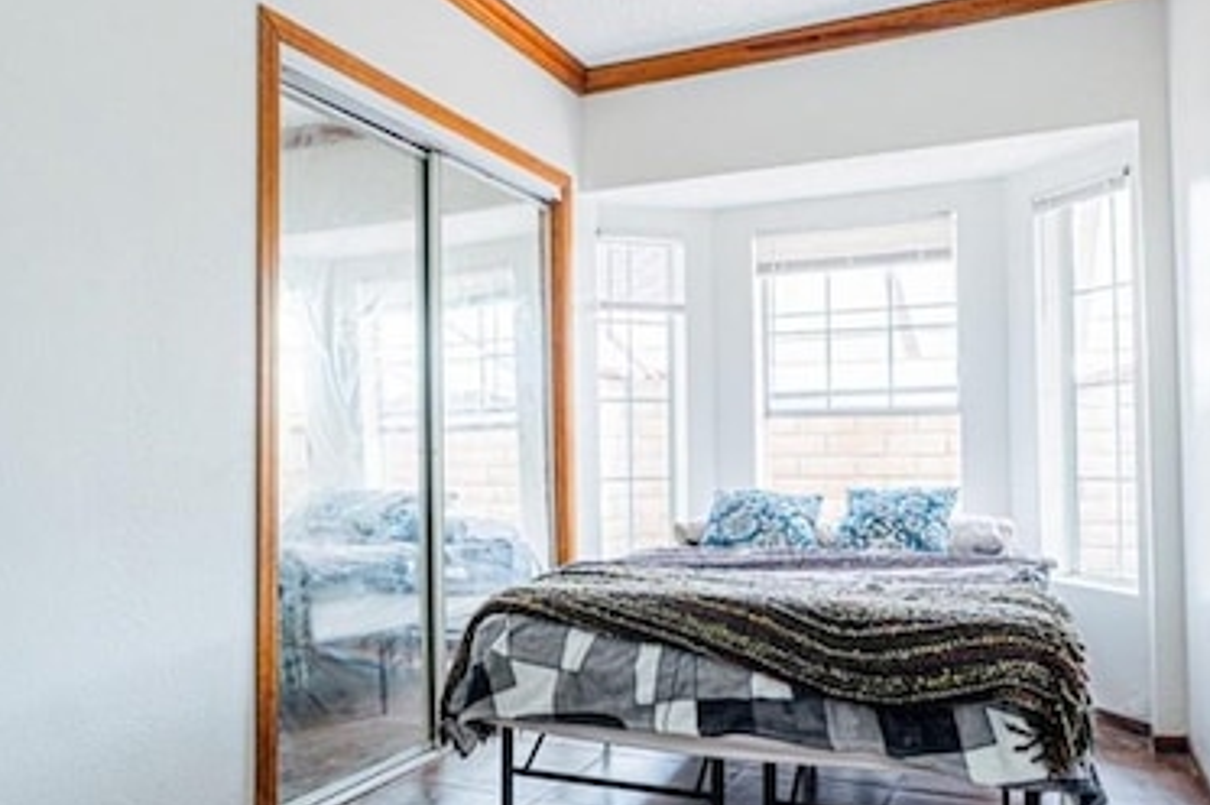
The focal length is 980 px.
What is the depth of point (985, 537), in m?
3.916
